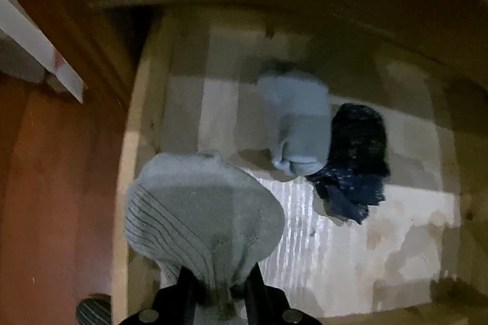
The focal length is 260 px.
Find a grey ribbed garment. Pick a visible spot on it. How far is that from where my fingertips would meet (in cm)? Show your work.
Where the fingertips would meet: pixel (219, 263), depth ≈ 13.1 cm
Grey ribbed garment: pixel (198, 213), depth ≈ 10.4 cm
Forward = object depth − fingertip depth = 10.4 − 13.1 = -2.7 cm
Right of the fingertips ≈ -0.8 cm
Down from the fingertips ≈ -2.7 cm
Straight-line distance = √(forward² + right² + down²) = √((-2.7)² + (-0.8)² + (-2.7)²) = 3.9 cm
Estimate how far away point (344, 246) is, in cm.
21.9
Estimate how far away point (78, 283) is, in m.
0.460
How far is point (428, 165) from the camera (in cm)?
22.7
